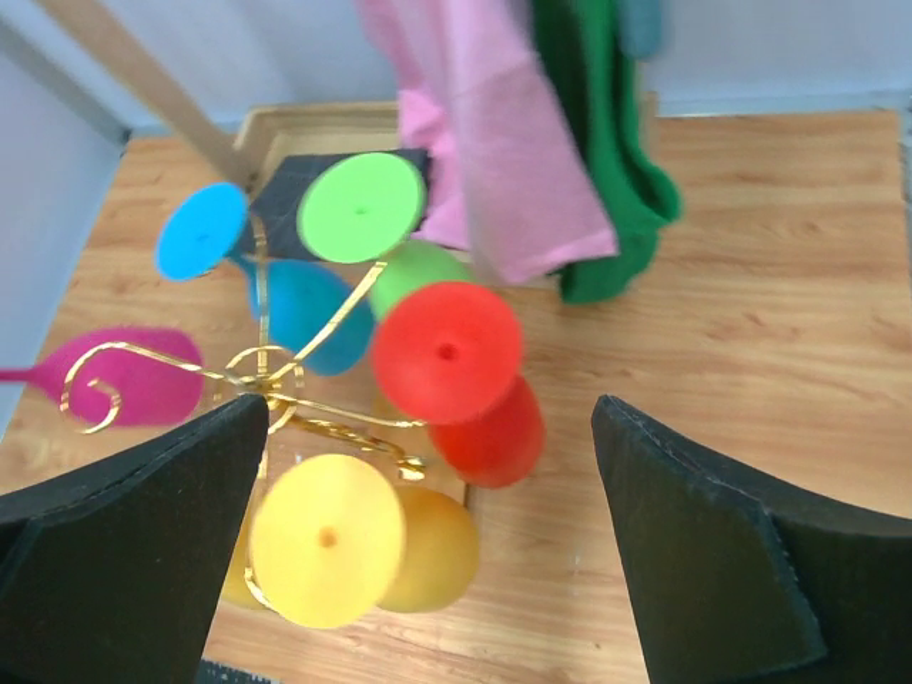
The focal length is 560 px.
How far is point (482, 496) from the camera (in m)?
0.581
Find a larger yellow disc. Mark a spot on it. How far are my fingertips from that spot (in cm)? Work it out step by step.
Where the fingertips would meet: at (427, 411), depth ≈ 14.9 cm
Larger yellow disc: at (328, 535), depth ≈ 25.3 cm
Ahead = object depth − fingertip depth = 25.3 − 14.9 = 10.4 cm
Right of the fingertips ≈ -5.0 cm
Down from the fingertips ≈ 7.1 cm
Total distance = √(ahead² + right² + down²) = √(10.4² + (-5.0)² + 7.1²) = 13.5 cm
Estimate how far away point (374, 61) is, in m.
0.735
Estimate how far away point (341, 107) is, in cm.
76.5
